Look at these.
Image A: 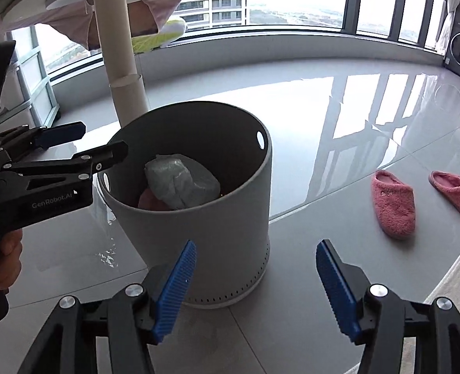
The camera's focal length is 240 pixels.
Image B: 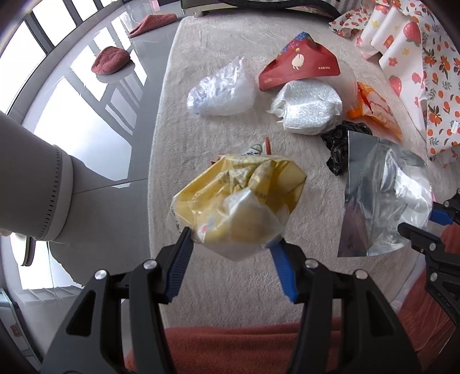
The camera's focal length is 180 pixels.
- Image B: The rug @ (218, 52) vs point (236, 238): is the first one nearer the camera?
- no
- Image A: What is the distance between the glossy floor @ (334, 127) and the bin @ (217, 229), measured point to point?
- 74.0 cm
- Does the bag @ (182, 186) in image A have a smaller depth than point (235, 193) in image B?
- no
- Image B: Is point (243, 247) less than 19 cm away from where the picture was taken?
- yes
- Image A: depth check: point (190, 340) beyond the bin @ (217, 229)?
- yes
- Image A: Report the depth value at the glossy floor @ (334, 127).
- 81.2 cm
